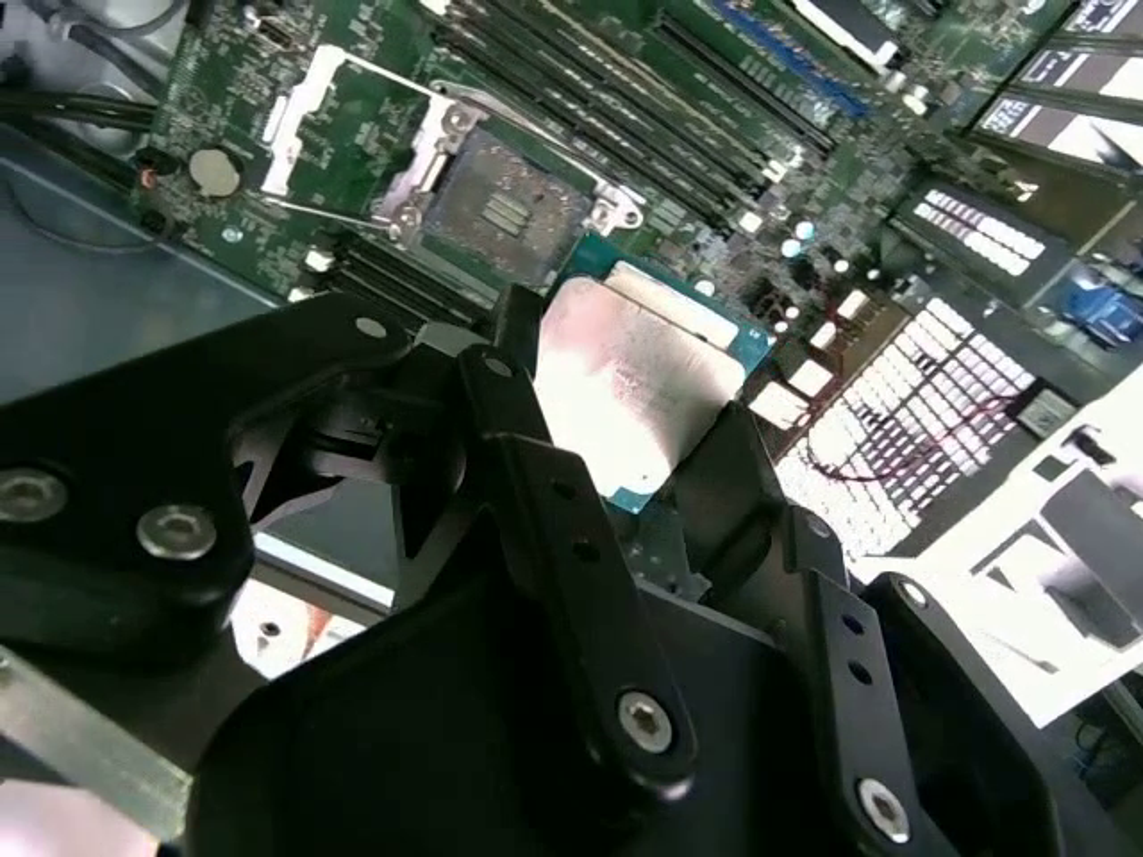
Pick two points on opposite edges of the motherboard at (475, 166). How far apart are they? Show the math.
Real span ≈ 32.7 cm
Opposite edges: (140, 166), (995, 166)
Span in the image = 995 - 140 = 855 px
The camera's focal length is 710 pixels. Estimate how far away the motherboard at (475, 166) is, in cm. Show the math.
Distance from the camera = focal length · real span / span in the image = 710 · 32.7 / 855 = 27.2 cm
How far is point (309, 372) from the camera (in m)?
0.09
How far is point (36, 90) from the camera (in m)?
0.30
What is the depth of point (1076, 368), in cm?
21.0
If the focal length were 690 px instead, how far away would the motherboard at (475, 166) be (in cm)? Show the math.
Distance from the camera = focal length · real span / span in the image = 690 · 32.7 / 855 = 26.4 cm
